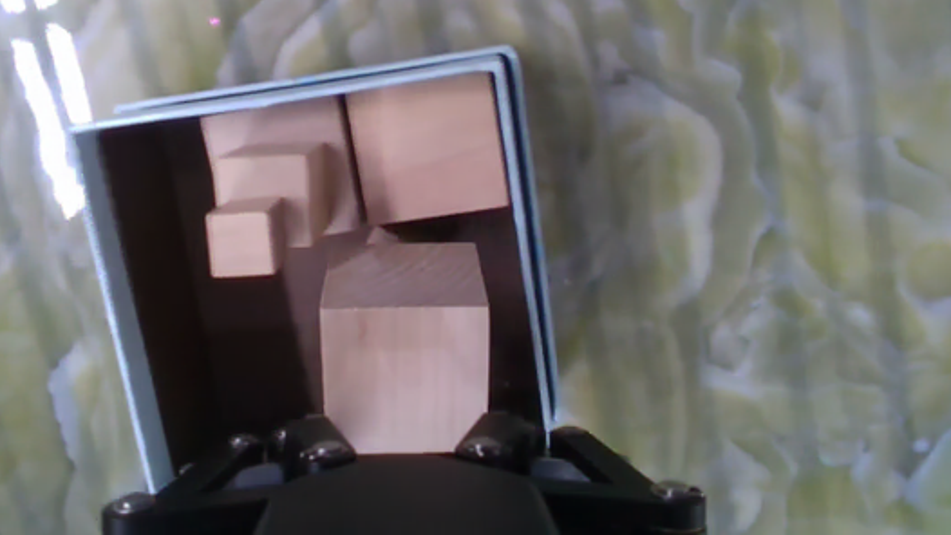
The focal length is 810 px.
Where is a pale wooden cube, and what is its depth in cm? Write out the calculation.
Location: (425, 127)
Endpoints: (357, 160), (500, 138)
Size in pixels = sqrt((500 - 357)**2 + (160 - 138)**2) = 145 px
True size ~ 5.0 cm
Depth = focal length * true size / size in pixels = 810 * 5.0 / 145 = 27.9 cm
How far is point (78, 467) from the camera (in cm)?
38.3
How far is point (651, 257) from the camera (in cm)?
34.4
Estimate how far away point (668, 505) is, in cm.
12.4
